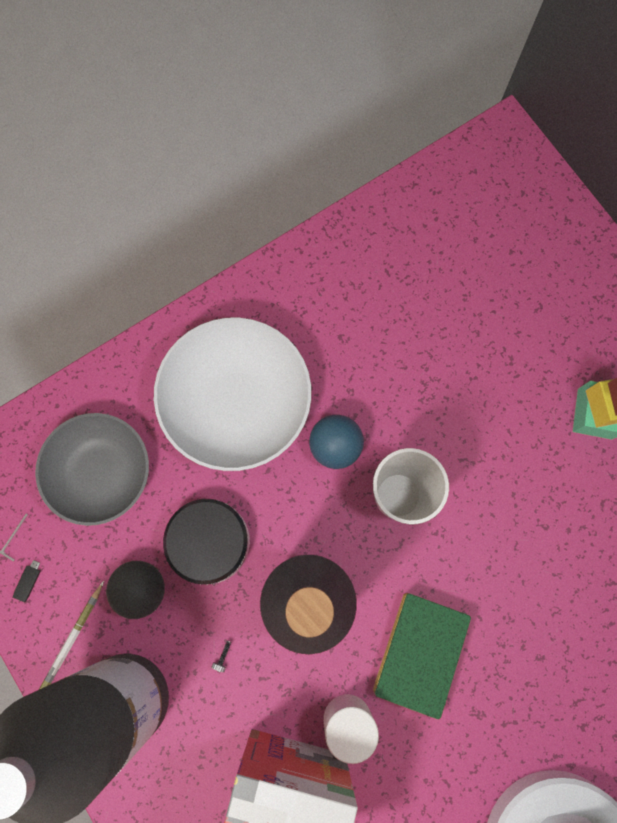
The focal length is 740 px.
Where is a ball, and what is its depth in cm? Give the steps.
Position in the image: (135, 589)
Opposite edges: (122, 616), (148, 563)
Apparent size = sqrt((148 - 122)**2 + (616 - 563)**2) = 59 px
Actual size ~ 5.5 cm
Distance from the camera = focal length * actual size / apparent size = 740 * 5.5 / 59 = 69.0 cm
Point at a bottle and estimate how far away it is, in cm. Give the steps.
Position in the image: (76, 737)
Opposite edges: (52, 683), (101, 790)
Apparent size = sqrt((101 - 52)**2 + (790 - 683)**2) = 118 px
Actual size ~ 8.2 cm
Distance from the camera = focal length * actual size / apparent size = 740 * 8.2 / 118 = 51.4 cm
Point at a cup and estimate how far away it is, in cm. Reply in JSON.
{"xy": [410, 486], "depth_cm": 78.1}
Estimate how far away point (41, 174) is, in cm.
164.8
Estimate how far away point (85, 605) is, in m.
0.754
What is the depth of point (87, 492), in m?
0.778
